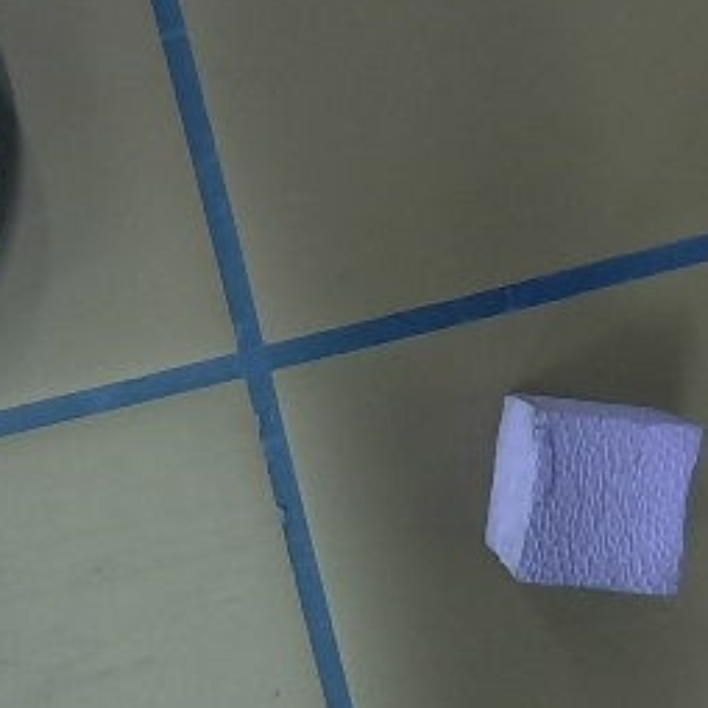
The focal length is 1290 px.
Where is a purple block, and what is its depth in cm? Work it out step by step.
Position in the image: (589, 475)
Edges: (581, 583), (604, 404)
Size in pixels = √((604 − 581)² + (583 − 404)²) = 180 px
True size ≈ 6.1 cm
Depth = focal length × true size / size in pixels = 1290 × 6.1 / 180 = 43.7 cm
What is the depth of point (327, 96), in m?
0.470
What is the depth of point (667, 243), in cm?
47.7
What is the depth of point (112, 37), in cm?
46.8
